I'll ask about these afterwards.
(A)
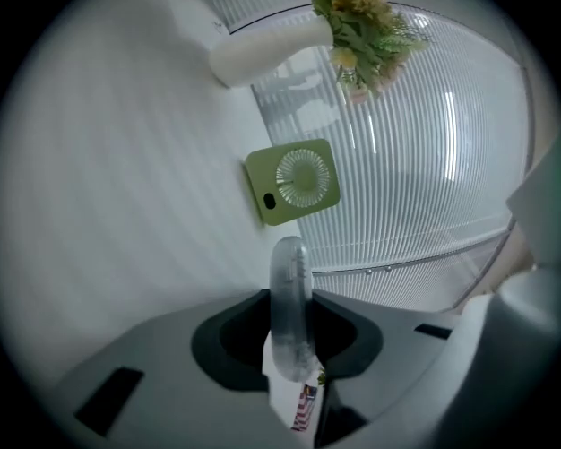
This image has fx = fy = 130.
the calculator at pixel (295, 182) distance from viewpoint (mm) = 227
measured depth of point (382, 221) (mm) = 454
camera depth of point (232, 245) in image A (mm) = 154
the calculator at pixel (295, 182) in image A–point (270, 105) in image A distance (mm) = 317
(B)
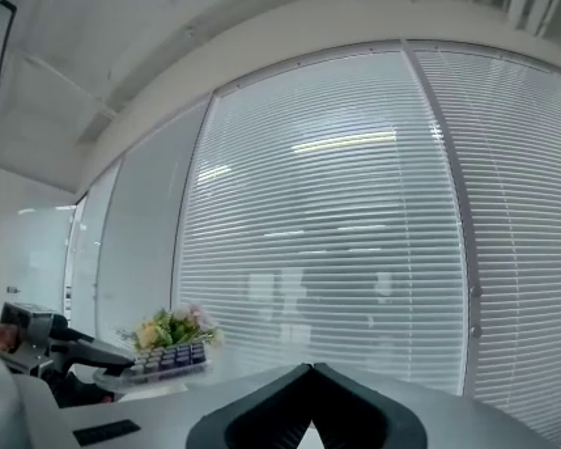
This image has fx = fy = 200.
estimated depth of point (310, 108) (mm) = 733
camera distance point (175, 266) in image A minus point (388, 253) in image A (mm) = -441
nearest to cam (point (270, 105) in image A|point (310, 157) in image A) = point (310, 157) in image A
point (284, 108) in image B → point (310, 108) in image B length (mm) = 119
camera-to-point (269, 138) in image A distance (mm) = 396
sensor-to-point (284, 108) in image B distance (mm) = 794
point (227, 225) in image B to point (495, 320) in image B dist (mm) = 885
